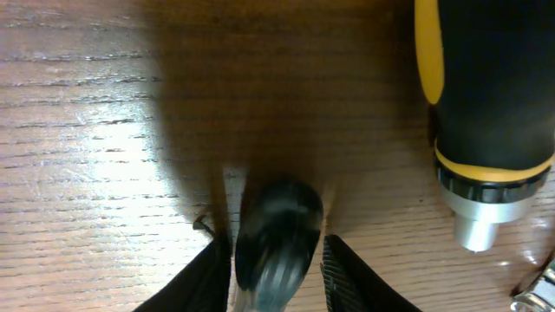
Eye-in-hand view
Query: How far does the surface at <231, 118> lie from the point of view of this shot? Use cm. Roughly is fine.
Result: 7 cm
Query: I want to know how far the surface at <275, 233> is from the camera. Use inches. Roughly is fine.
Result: 3 in
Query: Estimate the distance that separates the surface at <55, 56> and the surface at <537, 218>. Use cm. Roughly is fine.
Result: 17 cm
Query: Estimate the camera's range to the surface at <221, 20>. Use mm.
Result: 61 mm
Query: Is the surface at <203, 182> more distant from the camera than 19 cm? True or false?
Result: False
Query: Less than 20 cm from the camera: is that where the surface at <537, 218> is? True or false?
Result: True
